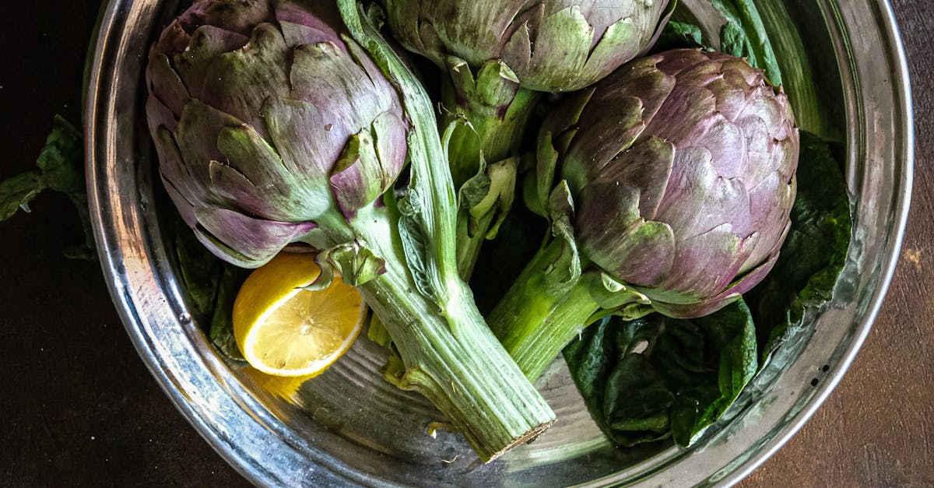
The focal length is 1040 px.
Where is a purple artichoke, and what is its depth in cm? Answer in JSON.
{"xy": [653, 198], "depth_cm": 39.4}
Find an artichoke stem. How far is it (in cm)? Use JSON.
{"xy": [452, 357], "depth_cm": 41.6}
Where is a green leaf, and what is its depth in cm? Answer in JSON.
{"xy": [806, 247], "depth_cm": 46.5}
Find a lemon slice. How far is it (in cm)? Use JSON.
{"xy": [294, 317], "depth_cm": 45.9}
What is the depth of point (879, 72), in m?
0.463
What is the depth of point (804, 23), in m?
0.480
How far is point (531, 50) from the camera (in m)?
0.394
